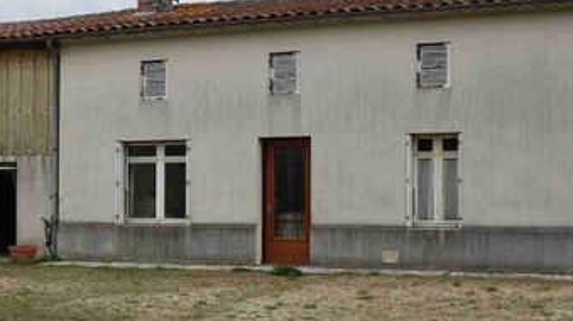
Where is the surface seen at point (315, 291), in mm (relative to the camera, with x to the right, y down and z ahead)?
(398, 1851, 13322)

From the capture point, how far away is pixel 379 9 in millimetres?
16560

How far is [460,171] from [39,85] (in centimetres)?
853

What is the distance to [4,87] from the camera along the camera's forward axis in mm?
19031

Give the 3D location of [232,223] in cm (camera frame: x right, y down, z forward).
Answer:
(-102, 118, 1753)

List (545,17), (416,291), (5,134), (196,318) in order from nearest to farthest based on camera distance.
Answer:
(196,318) → (416,291) → (545,17) → (5,134)

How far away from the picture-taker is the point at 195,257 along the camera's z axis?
58.1ft

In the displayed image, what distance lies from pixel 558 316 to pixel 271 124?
7.90 metres

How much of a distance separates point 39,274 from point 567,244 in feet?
28.8

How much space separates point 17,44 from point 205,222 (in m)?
5.44

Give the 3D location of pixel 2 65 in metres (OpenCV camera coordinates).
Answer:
(-5.85, -1.97, 19.06)

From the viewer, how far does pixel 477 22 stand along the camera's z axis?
16.4 meters

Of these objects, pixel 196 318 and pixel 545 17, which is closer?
pixel 196 318

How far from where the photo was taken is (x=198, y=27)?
58.0ft

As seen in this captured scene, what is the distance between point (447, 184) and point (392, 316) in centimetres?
630

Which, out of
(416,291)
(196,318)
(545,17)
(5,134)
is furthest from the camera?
(5,134)

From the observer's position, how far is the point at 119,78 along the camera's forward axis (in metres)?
18.4

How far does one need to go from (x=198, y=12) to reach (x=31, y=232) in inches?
221

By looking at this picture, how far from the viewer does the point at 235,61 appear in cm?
1768

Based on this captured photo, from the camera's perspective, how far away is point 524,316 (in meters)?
10.6

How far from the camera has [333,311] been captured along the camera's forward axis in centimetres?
1104

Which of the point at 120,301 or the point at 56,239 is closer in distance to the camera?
the point at 120,301

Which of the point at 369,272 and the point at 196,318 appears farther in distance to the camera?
the point at 369,272
